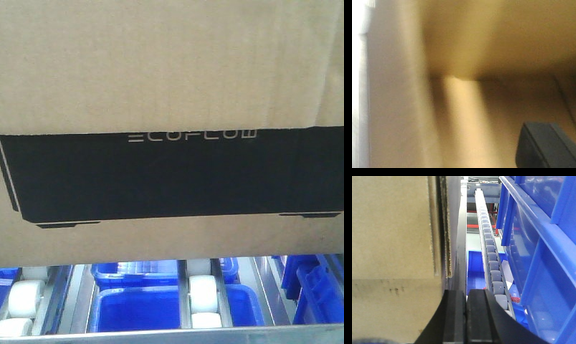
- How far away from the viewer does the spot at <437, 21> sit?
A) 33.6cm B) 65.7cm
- A) 33.6cm
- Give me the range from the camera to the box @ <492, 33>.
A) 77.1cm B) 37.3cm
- B) 37.3cm
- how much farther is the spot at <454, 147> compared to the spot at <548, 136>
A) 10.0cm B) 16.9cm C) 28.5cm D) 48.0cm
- C) 28.5cm
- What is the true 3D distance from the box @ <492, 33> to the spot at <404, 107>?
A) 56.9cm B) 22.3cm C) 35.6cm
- B) 22.3cm
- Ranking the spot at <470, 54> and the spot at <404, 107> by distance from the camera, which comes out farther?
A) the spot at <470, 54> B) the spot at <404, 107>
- A) the spot at <470, 54>
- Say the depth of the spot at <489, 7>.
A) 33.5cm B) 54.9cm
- A) 33.5cm
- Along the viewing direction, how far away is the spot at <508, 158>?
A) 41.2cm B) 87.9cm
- A) 41.2cm
